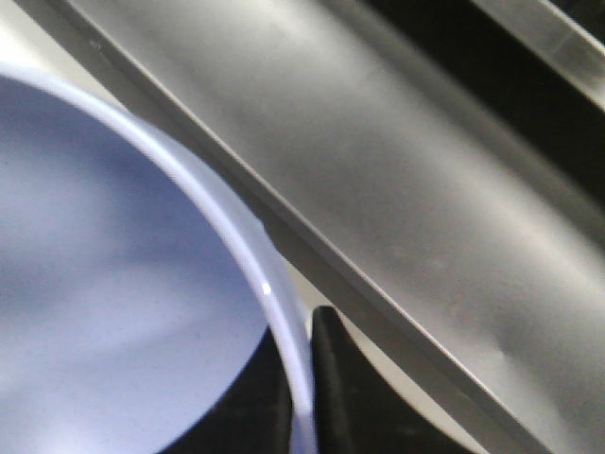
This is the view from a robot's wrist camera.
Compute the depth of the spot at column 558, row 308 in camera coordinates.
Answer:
215 mm.
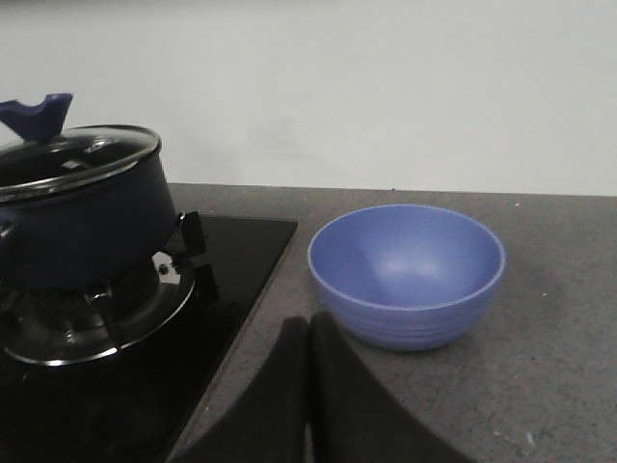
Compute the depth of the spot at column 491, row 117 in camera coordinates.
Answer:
557 mm.
